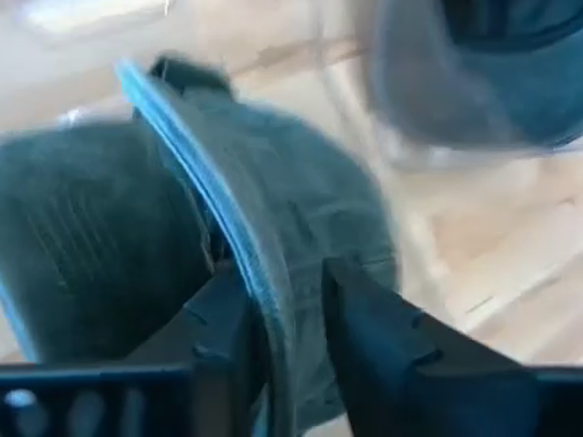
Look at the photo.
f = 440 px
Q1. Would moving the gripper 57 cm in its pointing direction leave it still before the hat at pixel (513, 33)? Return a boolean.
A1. False

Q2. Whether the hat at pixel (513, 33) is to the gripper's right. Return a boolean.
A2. True

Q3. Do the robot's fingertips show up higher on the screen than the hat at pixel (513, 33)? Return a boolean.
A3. False

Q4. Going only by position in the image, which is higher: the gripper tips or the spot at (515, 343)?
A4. The gripper tips

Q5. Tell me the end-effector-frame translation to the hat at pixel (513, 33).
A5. 18.9 cm right / 6.0 cm up / 26.2 cm forward

